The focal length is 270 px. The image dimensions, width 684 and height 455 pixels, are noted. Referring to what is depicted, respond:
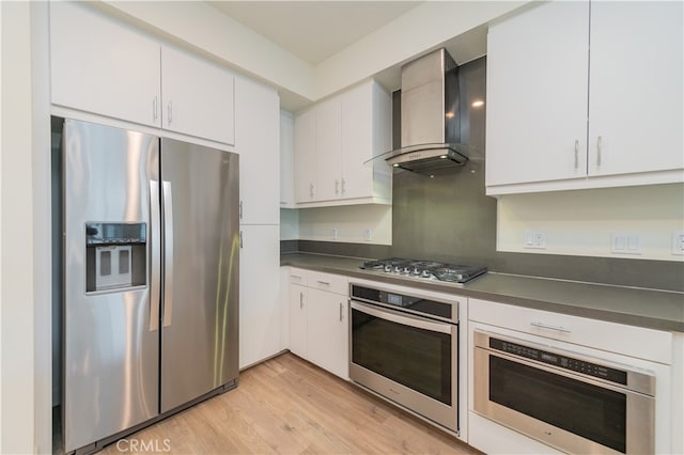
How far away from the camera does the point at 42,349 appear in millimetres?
1329

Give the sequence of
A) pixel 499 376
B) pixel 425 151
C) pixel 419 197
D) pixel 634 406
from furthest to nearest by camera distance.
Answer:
1. pixel 419 197
2. pixel 425 151
3. pixel 499 376
4. pixel 634 406

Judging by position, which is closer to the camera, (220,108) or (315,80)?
(220,108)

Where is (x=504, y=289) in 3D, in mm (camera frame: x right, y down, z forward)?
(860, 330, 1407)

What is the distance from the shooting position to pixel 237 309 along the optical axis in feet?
6.66

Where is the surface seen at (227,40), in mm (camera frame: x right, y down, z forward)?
(-869, -1418, 2016)

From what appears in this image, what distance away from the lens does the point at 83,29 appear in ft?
4.85

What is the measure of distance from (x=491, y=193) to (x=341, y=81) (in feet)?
5.25

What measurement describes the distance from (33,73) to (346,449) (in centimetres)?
251

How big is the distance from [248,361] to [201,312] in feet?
2.32

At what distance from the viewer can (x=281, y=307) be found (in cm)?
253

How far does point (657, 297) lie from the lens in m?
1.26

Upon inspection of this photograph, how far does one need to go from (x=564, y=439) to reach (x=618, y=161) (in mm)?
1283

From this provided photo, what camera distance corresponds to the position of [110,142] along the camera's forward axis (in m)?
1.46

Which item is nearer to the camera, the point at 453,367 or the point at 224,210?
the point at 453,367

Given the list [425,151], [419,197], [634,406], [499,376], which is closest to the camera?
[634,406]

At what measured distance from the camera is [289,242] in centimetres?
322

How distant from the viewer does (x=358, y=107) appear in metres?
2.30

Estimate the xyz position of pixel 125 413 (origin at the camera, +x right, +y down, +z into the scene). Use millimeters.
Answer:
(-1239, 1068, 1526)

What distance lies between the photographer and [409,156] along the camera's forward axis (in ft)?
6.21

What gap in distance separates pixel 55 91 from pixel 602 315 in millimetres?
2790

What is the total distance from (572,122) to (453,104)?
81cm
